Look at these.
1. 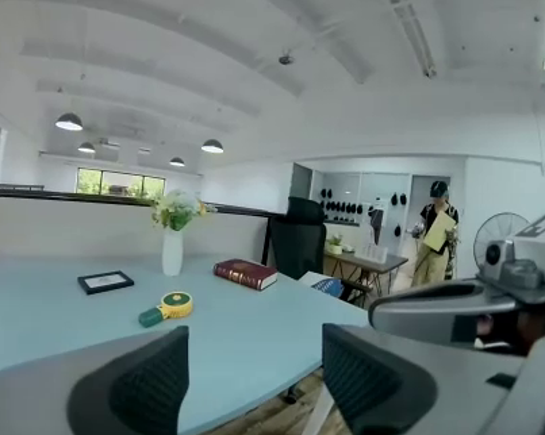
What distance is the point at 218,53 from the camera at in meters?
2.97
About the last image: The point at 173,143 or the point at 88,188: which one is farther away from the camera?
point at 173,143
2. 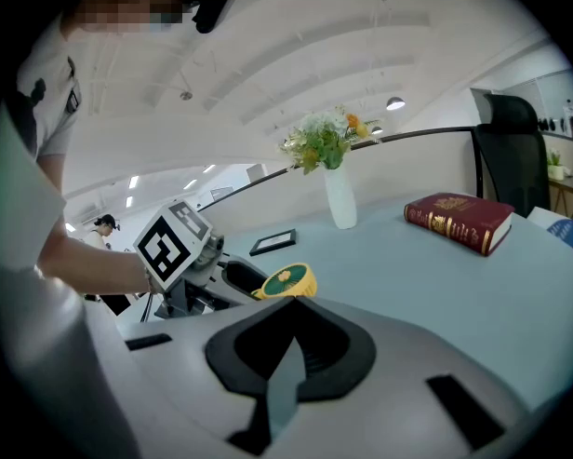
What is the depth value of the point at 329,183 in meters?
0.36
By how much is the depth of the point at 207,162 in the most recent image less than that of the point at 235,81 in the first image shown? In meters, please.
0.67
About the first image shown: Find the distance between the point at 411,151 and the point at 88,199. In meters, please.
3.55
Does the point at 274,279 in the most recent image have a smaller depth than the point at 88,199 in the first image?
yes
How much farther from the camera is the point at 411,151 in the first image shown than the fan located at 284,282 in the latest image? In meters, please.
2.47
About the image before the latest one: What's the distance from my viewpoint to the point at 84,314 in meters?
0.33
